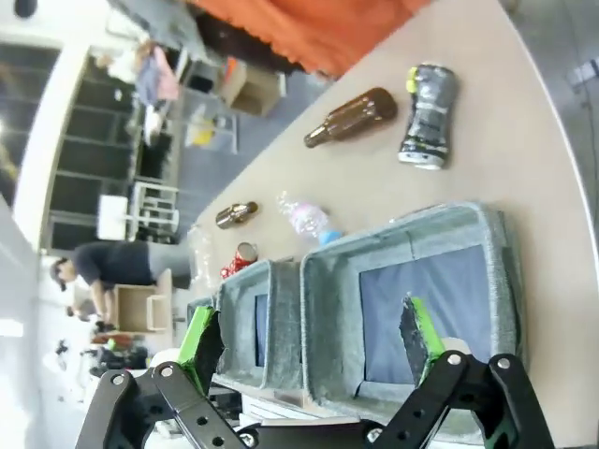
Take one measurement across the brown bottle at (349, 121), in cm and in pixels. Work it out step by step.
Real size ≈ 5.0 cm
Edges: (342, 105), (355, 134)
Size in pixels = √((355 - 342)² + (134 - 105)²) = 32 px
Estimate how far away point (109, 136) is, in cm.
513.7
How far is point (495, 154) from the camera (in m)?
0.335
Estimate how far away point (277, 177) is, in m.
0.761
